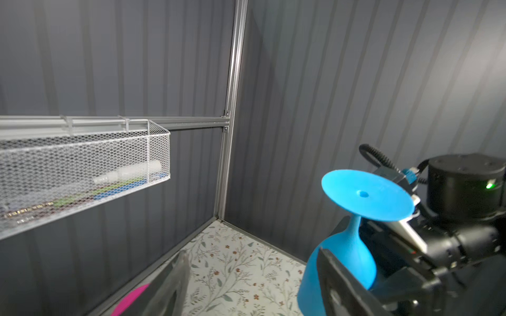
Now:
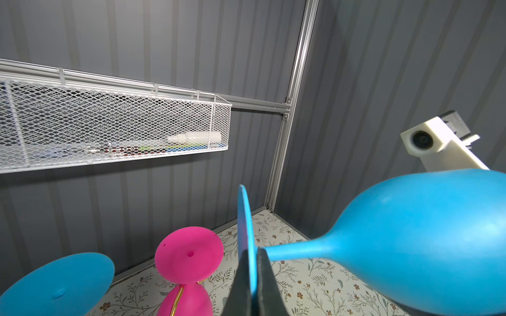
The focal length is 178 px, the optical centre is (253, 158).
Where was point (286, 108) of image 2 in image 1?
[225, 121]
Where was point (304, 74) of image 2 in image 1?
[239, 86]
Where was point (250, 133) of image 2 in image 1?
[191, 150]
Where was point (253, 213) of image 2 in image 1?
[203, 229]
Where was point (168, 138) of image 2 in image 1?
[95, 180]
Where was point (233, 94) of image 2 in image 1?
[170, 114]
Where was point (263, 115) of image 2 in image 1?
[203, 130]
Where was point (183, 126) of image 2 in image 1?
[113, 161]
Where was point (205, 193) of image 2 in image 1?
[148, 222]
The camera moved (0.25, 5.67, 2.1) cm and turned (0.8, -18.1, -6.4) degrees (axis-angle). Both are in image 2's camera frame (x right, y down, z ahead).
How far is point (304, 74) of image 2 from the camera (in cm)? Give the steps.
In image 1: (239, 86)
Lens distortion: small, but non-square pixels can throw off triangulation
Depth by eye ≈ 71.3 cm
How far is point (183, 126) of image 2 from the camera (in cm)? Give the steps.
In image 1: (113, 161)
Lens distortion: small
With the camera's turn undone = (113, 161) rotated by (-0.8, 18.1, 6.4) degrees = (188, 153)
Disparity in y = 153 - 126 = 27 px
Pixels from centre = 153 - 158 = -5 px
Depth = (focal length * move down - pixels from centre * move ahead) / disparity = (178 * 5.67 - (-5) * 2.1) / 27 = (1009.26 - (-10.5)) / 27 = 1019.76 / 27 = 37.8 cm
